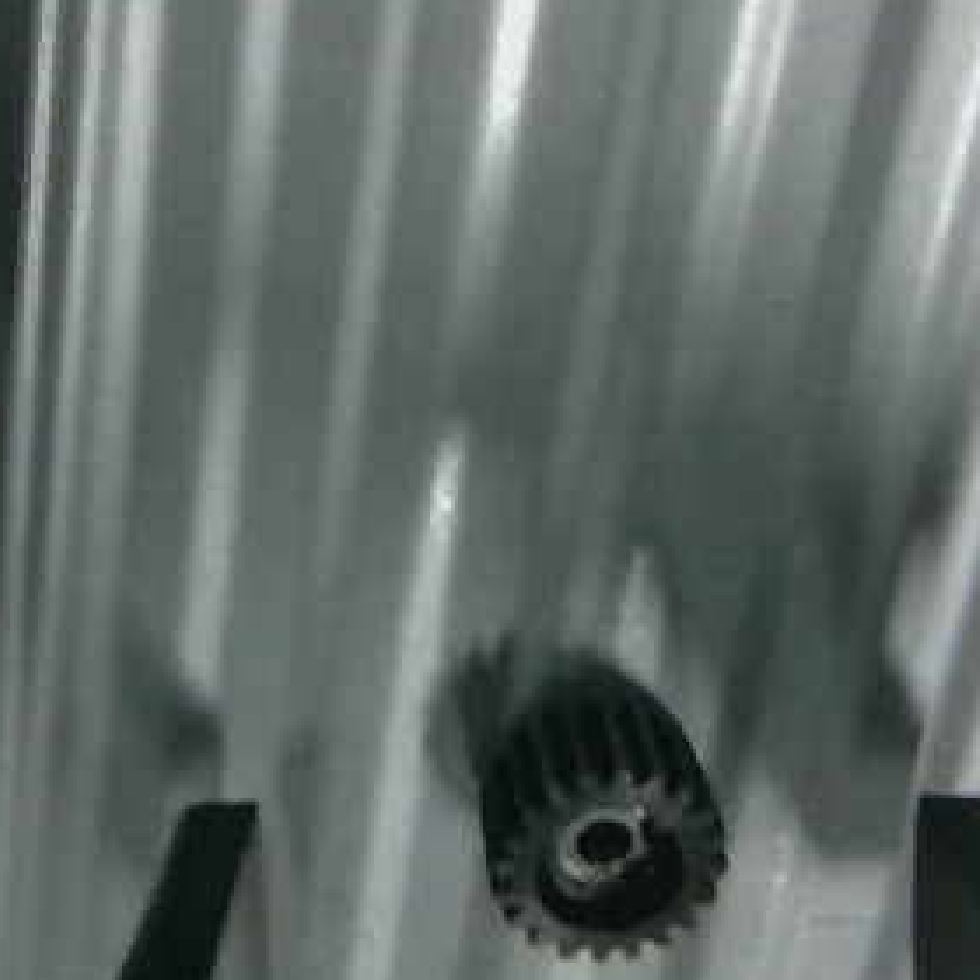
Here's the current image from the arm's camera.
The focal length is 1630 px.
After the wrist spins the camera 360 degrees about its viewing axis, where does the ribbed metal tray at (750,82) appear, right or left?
Right.

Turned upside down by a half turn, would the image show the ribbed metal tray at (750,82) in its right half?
No.

